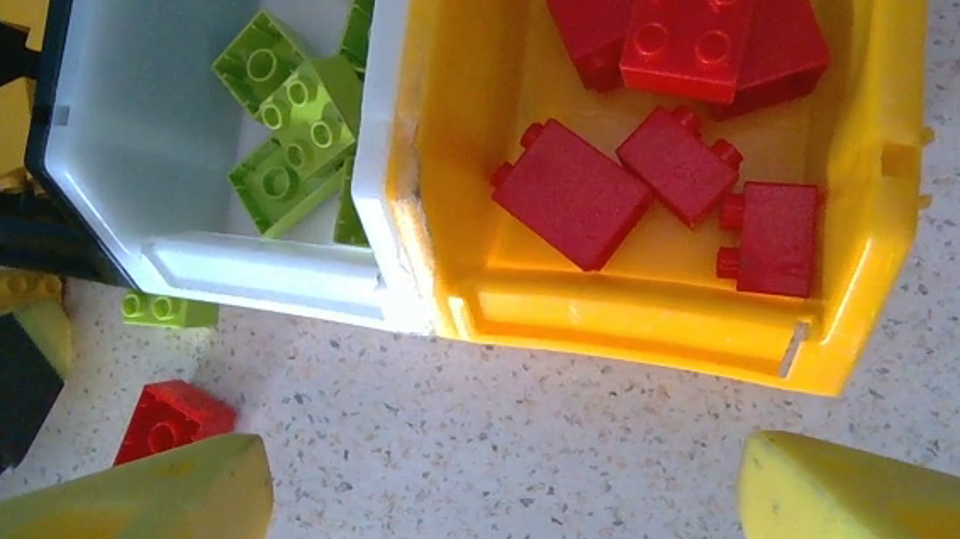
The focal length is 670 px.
Find the depth of the white container seen at (148, 133). Answer: 228 millimetres.
The white container seen at (148, 133) and the red lego seen at (563, 188): distance? Answer: Around 144 millimetres.
how wide would u say the red lego seen at (563, 188) is Answer: Close to 40 millimetres.
